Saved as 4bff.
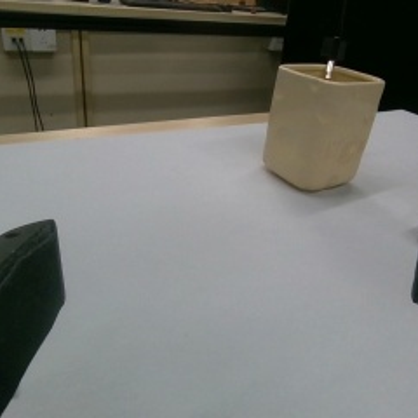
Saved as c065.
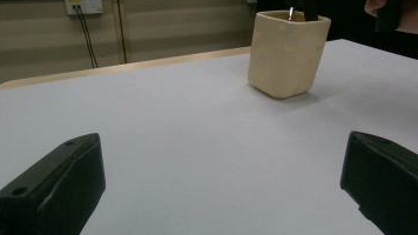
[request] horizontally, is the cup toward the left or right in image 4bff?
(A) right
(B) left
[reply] A
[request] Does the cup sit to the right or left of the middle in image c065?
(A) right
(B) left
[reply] A
